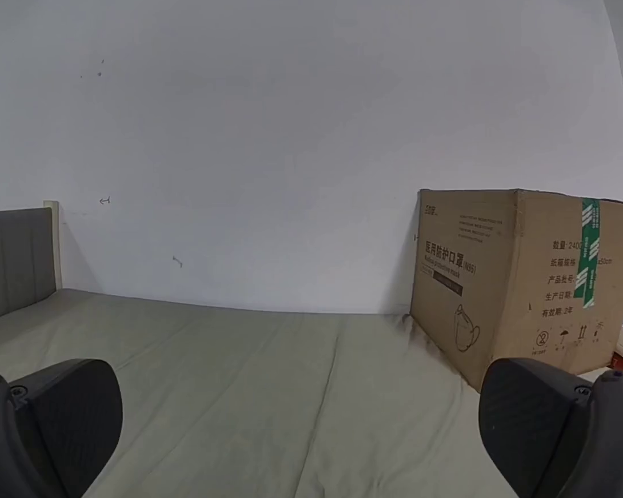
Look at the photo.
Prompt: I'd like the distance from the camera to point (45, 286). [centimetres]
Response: about 104.2 cm

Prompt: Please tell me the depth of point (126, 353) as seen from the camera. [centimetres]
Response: about 76.6 cm

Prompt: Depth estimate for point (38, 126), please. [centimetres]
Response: about 105.9 cm

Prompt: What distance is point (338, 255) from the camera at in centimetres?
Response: about 122.7 cm

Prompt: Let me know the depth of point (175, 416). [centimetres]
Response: about 55.7 cm

